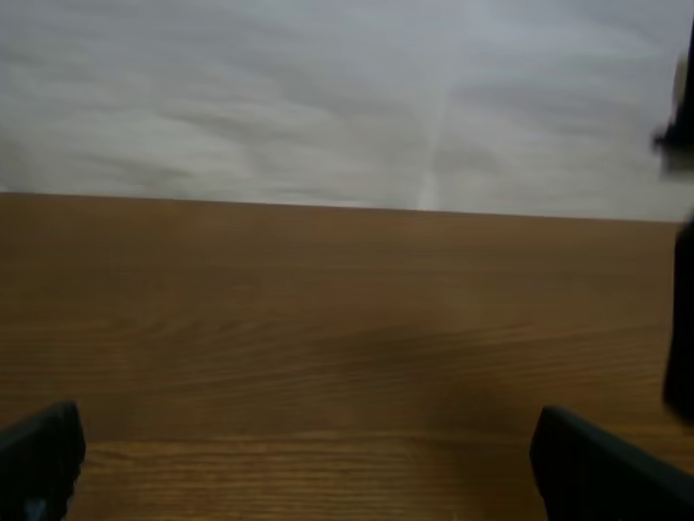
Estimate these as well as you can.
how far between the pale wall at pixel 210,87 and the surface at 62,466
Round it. Approx. 53 cm.
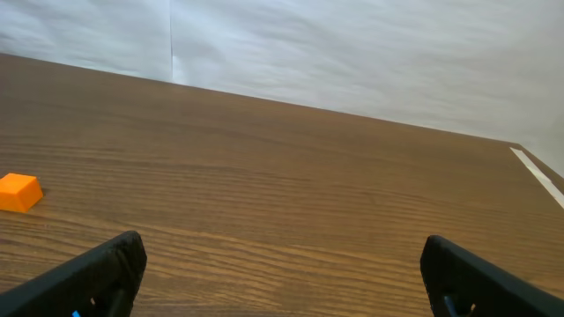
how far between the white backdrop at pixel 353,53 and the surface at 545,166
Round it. Approx. 46 cm.
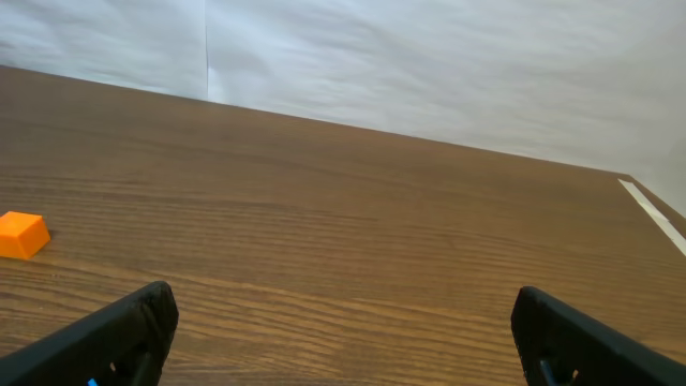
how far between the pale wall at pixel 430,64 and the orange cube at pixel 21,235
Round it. Approx. 54 cm.
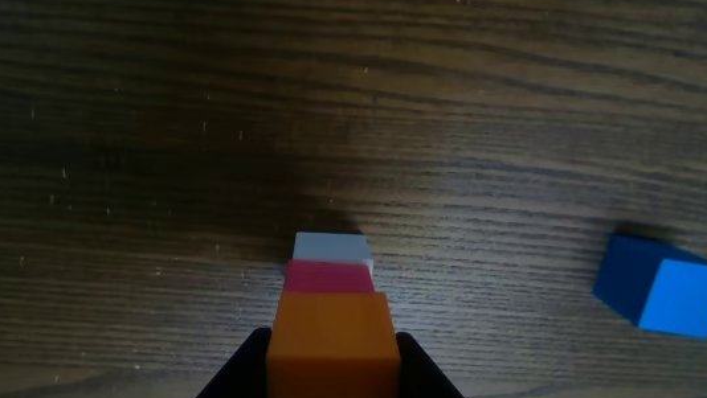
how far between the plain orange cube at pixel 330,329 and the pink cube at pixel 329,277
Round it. Approx. 4 cm.
